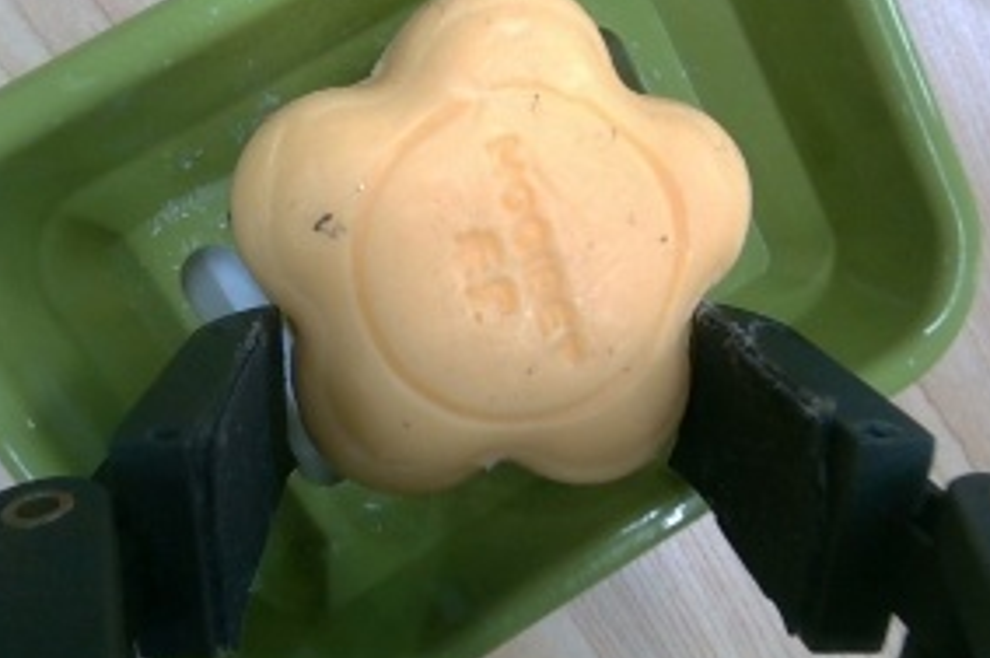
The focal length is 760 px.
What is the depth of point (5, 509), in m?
0.062
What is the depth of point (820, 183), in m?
0.109
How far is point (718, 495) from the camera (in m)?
0.079
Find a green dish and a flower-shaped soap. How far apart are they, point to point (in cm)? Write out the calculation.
Green dish: pixel (64, 187), depth ≈ 9.9 cm
Flower-shaped soap: pixel (491, 208), depth ≈ 7.0 cm
Difference in the image plane ≈ 5.5 cm
Depth difference = 9.9 - 7.0 = 2.9 cm
Total distance = sqrt(difference in the image plane^2 + depth difference^2) = sqrt(5.5^2 + 2.9^2) = 6.2 cm
